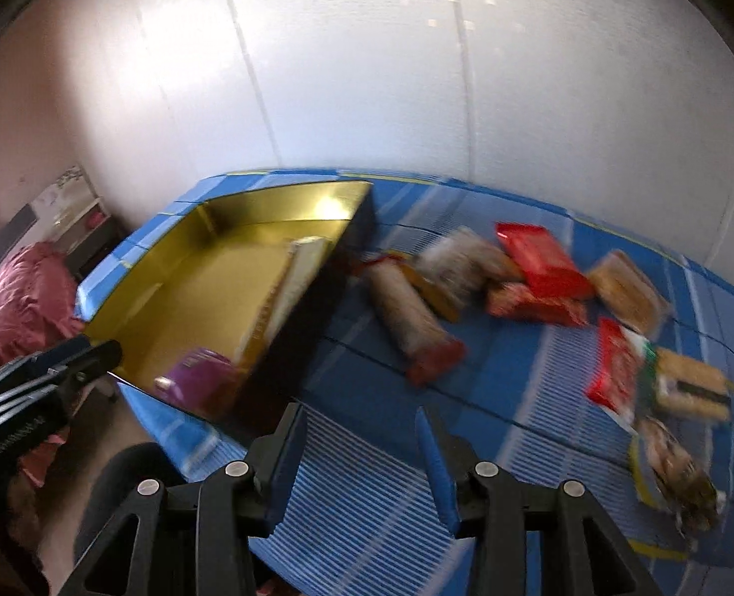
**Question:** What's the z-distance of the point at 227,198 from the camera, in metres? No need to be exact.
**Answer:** 0.38 m

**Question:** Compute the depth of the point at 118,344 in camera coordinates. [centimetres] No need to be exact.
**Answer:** 14 cm

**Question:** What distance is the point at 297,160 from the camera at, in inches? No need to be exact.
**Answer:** 22 in

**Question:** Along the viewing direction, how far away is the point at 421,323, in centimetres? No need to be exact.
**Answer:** 20 cm

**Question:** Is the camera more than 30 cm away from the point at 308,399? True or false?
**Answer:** false

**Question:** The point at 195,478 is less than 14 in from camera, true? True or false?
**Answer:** true

